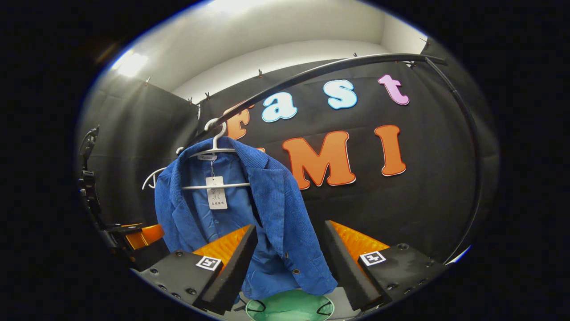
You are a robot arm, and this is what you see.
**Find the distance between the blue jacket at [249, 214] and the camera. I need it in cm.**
34.1 centimeters.

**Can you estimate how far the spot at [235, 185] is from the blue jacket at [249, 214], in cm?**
9.3 centimeters.

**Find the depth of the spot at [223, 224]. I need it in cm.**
34.2 centimeters.

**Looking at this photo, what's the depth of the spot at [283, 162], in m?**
0.806 meters.

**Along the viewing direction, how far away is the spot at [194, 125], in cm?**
102.2 centimeters.

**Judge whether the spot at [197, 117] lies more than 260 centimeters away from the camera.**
No.

